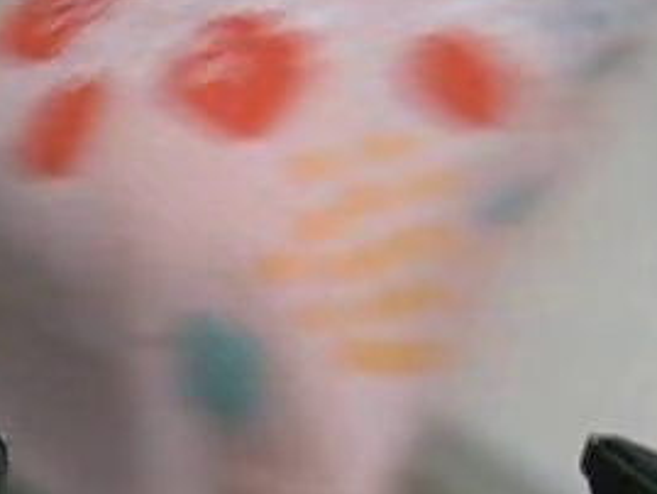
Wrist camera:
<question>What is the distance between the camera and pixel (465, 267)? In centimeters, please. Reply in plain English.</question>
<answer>From where the picture was taken, pixel (465, 267) is about 55.0 cm away.</answer>
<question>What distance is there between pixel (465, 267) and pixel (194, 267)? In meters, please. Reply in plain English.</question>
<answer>As the crow flies, pixel (465, 267) to pixel (194, 267) is 0.185 m.</answer>
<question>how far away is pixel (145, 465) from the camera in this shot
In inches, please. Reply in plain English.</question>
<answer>Measured from the camera, pixel (145, 465) is 18.2 in away.</answer>
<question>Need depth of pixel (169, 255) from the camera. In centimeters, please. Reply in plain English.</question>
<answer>From where the picture was taken, pixel (169, 255) is about 42.1 cm away.</answer>
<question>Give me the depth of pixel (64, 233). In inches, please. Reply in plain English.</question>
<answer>The estimated depth of pixel (64, 233) from the camera is 17.7 in.</answer>
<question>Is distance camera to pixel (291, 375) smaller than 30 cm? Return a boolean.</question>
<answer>false</answer>
